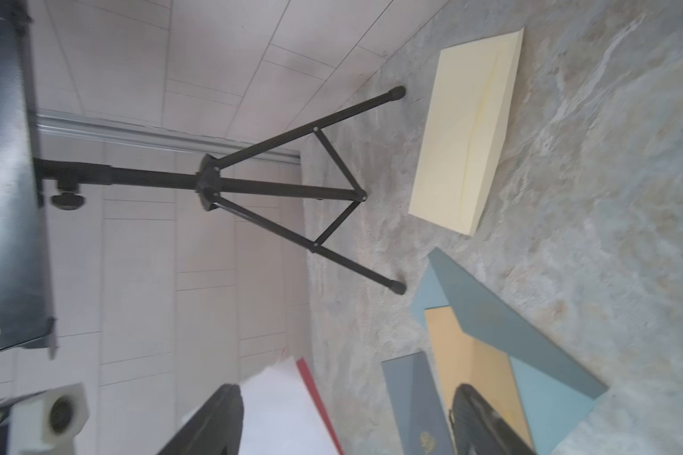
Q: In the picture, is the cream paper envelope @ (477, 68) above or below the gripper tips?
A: above
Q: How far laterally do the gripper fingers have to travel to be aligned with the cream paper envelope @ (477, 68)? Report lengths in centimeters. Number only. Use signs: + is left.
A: -16.6
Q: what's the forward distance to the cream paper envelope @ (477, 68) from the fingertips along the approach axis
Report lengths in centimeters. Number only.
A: 35.9
